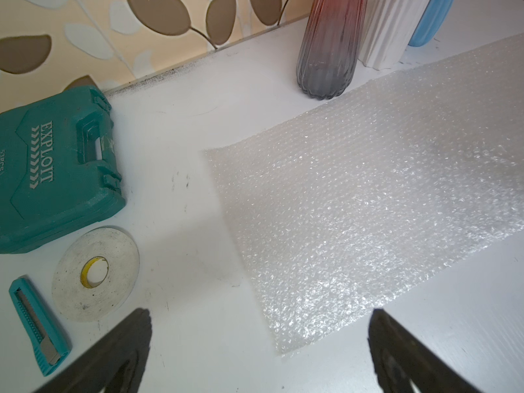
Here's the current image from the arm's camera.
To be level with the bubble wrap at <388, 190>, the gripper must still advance 24 cm.
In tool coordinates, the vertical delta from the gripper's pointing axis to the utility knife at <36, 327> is 19 cm down.
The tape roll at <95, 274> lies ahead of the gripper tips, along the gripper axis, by 17 cm.
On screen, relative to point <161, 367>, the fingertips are higher.
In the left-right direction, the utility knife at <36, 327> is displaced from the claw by 30 cm left.
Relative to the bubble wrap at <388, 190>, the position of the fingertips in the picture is lower.
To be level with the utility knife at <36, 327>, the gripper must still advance 13 cm.
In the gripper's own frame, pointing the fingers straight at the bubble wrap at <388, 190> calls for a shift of 20 cm right and 6 cm down.
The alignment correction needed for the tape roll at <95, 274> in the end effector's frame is 24 cm left and 15 cm down.
